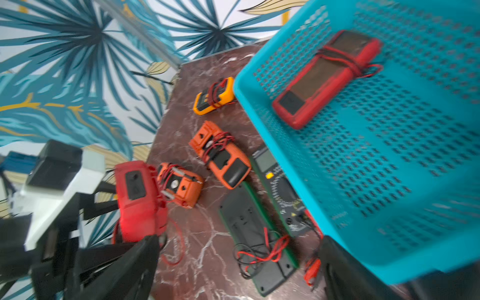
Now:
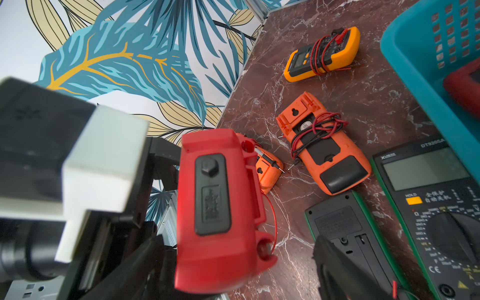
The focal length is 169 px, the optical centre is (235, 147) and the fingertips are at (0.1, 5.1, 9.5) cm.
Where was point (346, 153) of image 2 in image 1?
[234, 157]
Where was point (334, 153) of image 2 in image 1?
[228, 158]
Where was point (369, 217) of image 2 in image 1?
[253, 195]
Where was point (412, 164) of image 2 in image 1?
[266, 155]
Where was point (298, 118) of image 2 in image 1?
[204, 140]
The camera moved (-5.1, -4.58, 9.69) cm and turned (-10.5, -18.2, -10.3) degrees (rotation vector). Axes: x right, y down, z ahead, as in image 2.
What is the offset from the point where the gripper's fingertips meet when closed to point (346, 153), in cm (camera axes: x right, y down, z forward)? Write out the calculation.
Same point in image 1: (234, 157)
Lens distortion: small
With the camera's turn undone = (234, 157) rotated by (10.5, 18.2, 10.3) degrees = (290, 130)
Disparity in x = 290 − 346 = -56 px
Pixels from centre = 290 − 235 = 55 px
Depth = (focal length × move right − pixels from centre × move ahead) / disparity = (169 × (-5.1) − 55 × 9.69) / (-56) = (-861.9 − 532.95) / (-56) = -1394.85 / (-56) = 24.9 cm
Right of the camera = (x − centre x) × depth / focal length = (346 − 235) × 24.9 / 169 = 16.4 cm
Down from the camera = (y − centre y) × depth / focal length = (153 − 147) × 24.9 / 169 = 0.9 cm
Offset = (right, down, depth) − fingertips = (16.4, 0.9, 24.9) − (0.1, 5.1, 9.5) = (16.3, -4.2, 15.4) cm
If I closed now, would that point be between the fingertips? no
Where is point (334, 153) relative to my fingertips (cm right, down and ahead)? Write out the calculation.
Same point in image 1: (228, 158)
Lens distortion: small
With the camera's turn undone = (228, 158) rotated by (10.5, 18.2, 10.3) degrees = (284, 130)
Disparity in x = 284 − 334 = -50 px
Pixels from centre = 284 − 235 = 49 px
Depth = (focal length × move right − pixels from centre × move ahead) / disparity = (169 × (-5.1) − 49 × 9.69) / (-50) = (-861.9 − 474.81) / (-50) = -1336.71 / (-50) = 26.7 cm
Right of the camera ≈ 15.6 cm
Down from the camera ≈ 0.8 cm
Offset = (right, down, depth) − fingertips = (15.6, 0.8, 26.7) − (0.1, 5.1, 9.5) = (15.5, -4.3, 17.2) cm
If I closed now, would that point be between the fingertips? no
